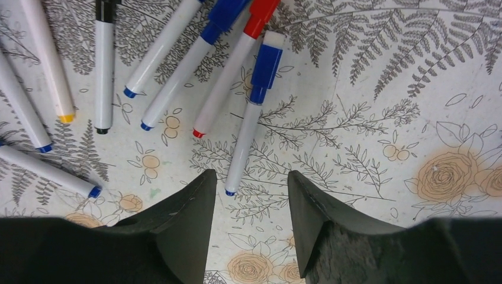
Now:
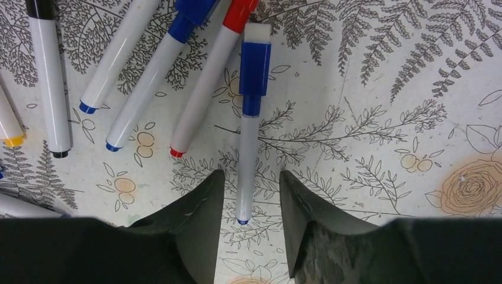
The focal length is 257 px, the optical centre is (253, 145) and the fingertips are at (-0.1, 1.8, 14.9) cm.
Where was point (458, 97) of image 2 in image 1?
[429, 98]
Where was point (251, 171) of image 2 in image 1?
[258, 153]
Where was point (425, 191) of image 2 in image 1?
[404, 178]
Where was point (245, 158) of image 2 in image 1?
[253, 141]
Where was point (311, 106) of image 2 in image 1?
[309, 100]
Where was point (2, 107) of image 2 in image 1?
[61, 90]
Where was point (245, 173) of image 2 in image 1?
[253, 154]
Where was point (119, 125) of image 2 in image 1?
[152, 109]
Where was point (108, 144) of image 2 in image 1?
[142, 124]
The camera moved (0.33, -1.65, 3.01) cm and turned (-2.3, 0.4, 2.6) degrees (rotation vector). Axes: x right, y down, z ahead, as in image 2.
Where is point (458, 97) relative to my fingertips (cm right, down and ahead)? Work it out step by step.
Same point in image 1: (429, 98)
Lens distortion: small
Without the rotation = (429, 98) rotated by (2.3, -0.4, -2.6) degrees = (425, 80)
Parallax in x = 425 - 458 = -33 px
Pixels from centre = 425 - 253 = 172 px
Depth = (focal length × move right - pixels from centre × move ahead) / parallax = (257 × 0.33 - 172 × 3.01) / (-33) = (84.81 - 517.72) / (-33) = -432.91 / (-33) = 13.1 cm
Right of the camera ≈ 10.6 cm
Down from the camera ≈ -2.5 cm
Offset = (right, down, depth) - fingertips = (10.6, -2.5, 13.1) - (-0.1, 1.8, 14.9) = (10.7, -4.3, -1.8) cm
Between the fingers? no
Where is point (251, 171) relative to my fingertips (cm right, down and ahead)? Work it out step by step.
Same point in image 1: (258, 153)
Lens distortion: small
Without the rotation = (258, 153) rotated by (2.3, -0.4, -2.6) degrees = (256, 142)
Parallax in y = 142 - 171 = -29 px
Pixels from centre = 142 - 145 = -3 px
Depth = (focal length × move down - pixels from centre × move ahead) / parallax = (257 × (-1.65) - (-3) × 3.01) / (-29) = (-424.05 - (-9.03)) / (-29) = -415.02 / (-29) = 14.3 cm
Right of the camera = (x - centre x) × depth / focal length = (251 - 253) × 14.3 / 257 = -0.1 cm
Down from the camera = (y - centre y) × depth / focal length = (171 - 145) × 14.3 / 257 = 1.4 cm
Offset = (right, down, depth) - fingertips = (-0.1, 1.4, 14.3) - (-0.1, 1.8, 14.9) = (0.0, -0.4, -0.6) cm
Between the fingers? yes
